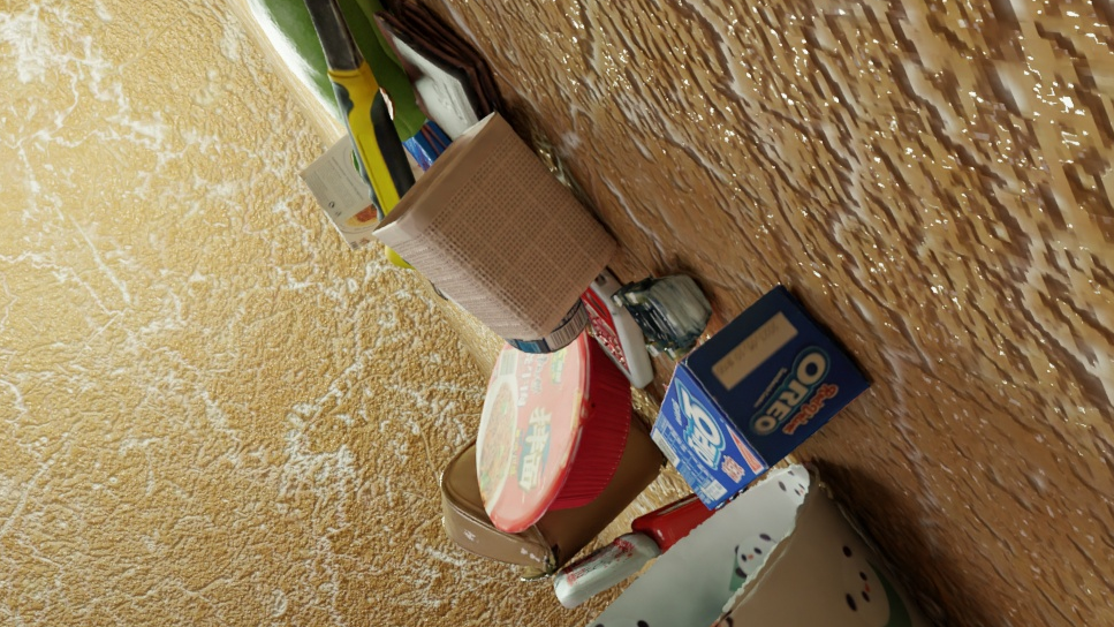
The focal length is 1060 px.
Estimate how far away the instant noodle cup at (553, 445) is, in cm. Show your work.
Edge pixels: (509, 345), (509, 533)
True size ≈ 15.4 cm
Size in the image = 533 − 345 = 188 px
Distance from the camera = focal length × true size / size in the image = 1060 × 15.4 / 188 = 86.8 cm
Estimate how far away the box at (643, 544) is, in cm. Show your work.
Edge pixels: (557, 599), (701, 501)
True size ≈ 13.8 cm
Size in the image = √((701 − 557)² + (599 − 501)²) = 174 px
Distance from the camera = focal length × true size / size in the image = 1060 × 13.8 / 174 = 84.1 cm
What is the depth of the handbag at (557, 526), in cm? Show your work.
Edge pixels: (441, 503), (663, 465)
True size ≈ 20.7 cm
Size in the image = √((663 − 441)² + (503 − 465)²) = 225 px
Distance from the camera = focal length × true size / size in the image = 1060 × 20.7 / 225 = 97.5 cm
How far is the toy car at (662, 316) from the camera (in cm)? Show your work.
Edge pixels: (630, 282), (684, 354)
True size ≈ 4.7 cm
Size in the image = √((684 − 630)² + (354 − 282)²) = 90 px
Distance from the camera = focal length × true size / size in the image = 1060 × 4.7 / 90 = 55.4 cm
